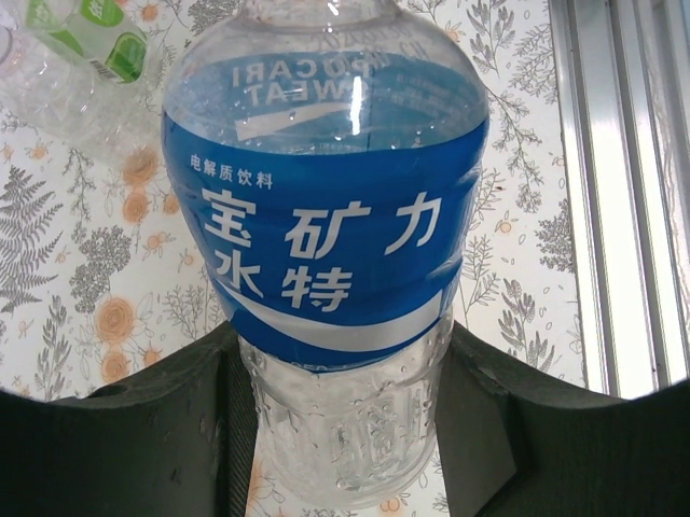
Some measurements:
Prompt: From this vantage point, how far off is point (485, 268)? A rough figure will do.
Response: 0.31 metres

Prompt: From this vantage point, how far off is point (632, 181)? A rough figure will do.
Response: 0.30 metres

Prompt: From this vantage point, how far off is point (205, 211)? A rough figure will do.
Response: 0.07 metres

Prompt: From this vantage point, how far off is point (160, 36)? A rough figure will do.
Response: 0.43 metres

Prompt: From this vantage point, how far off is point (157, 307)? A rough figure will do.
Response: 0.37 metres

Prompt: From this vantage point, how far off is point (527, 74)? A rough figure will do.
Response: 0.33 metres

